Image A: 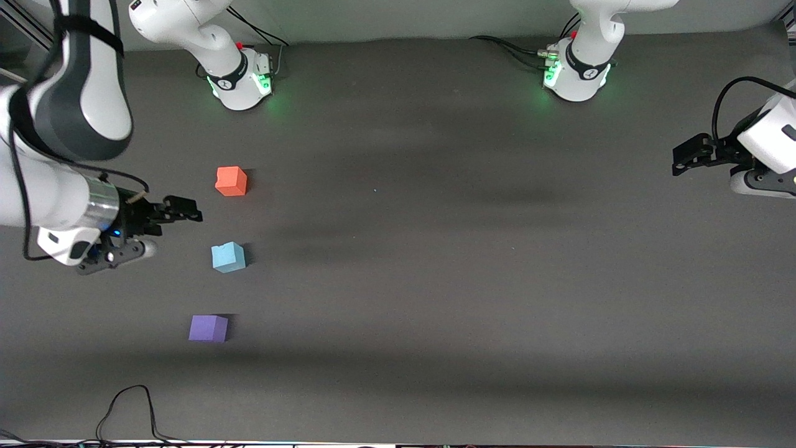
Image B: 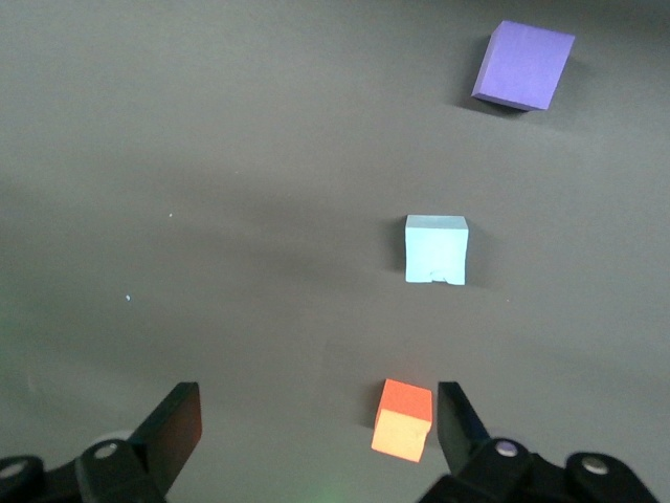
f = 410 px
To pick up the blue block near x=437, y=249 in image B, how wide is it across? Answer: Maybe 0.061 m.
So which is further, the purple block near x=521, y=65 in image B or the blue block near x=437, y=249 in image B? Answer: I'd go with the blue block.
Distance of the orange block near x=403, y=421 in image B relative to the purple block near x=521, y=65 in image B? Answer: Looks like 0.389 m.
